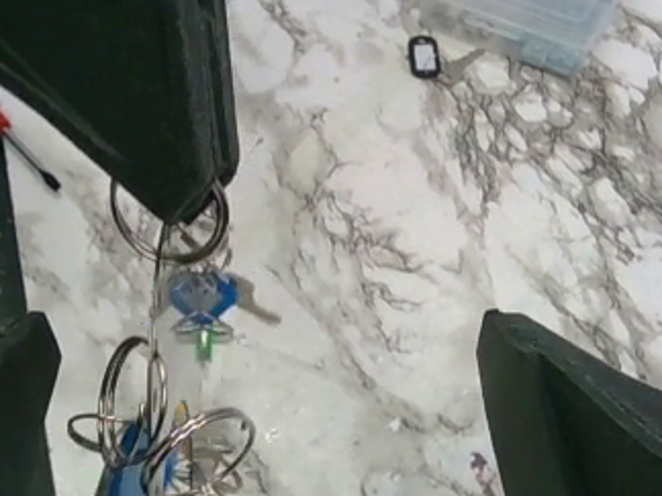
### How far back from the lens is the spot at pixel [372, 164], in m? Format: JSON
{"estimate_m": 0.535}

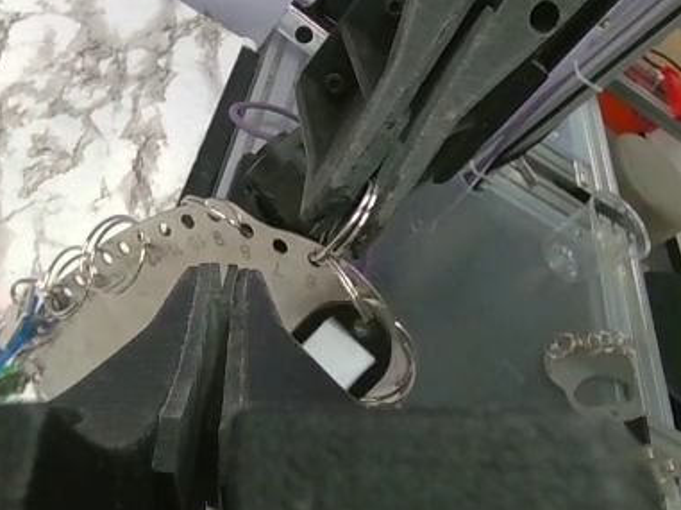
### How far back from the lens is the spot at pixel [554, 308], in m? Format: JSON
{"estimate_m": 0.844}

